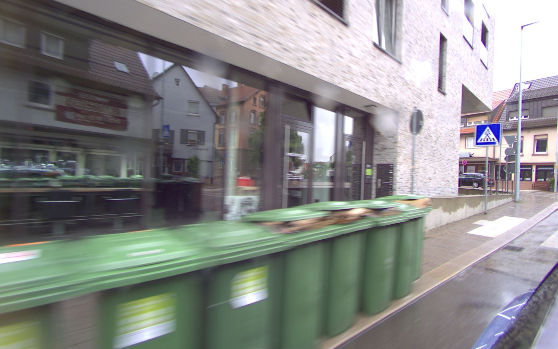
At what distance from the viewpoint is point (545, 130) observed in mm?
29510

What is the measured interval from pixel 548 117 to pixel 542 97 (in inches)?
91.7

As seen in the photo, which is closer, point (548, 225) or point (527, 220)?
point (548, 225)

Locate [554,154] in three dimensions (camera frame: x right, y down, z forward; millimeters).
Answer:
(27920, -1611, 28802)

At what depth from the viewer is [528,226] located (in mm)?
7785

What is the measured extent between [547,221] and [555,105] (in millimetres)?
30198

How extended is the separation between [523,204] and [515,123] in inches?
1070

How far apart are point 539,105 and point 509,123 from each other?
124 inches

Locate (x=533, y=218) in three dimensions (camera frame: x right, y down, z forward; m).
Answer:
(7.41, 1.31, 8.29)

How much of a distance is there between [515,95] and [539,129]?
678 cm

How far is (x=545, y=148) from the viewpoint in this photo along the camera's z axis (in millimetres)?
33024

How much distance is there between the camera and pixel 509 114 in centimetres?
3322

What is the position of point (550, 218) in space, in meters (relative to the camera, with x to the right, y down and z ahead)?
(8.67, 1.45, 9.10)

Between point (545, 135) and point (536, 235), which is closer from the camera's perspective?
point (536, 235)

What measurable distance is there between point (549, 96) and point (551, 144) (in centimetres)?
492

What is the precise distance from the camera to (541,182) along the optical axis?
29395 millimetres

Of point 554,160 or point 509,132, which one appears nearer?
point 554,160

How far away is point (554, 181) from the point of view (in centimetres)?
2833

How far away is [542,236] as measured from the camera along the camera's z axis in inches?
269

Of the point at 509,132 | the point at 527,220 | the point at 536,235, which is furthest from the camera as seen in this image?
the point at 509,132

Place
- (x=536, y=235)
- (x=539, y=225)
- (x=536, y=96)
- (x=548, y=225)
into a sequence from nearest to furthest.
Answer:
(x=536, y=235), (x=539, y=225), (x=548, y=225), (x=536, y=96)

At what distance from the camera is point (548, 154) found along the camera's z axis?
29203 mm

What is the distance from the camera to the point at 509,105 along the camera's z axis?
34117 mm
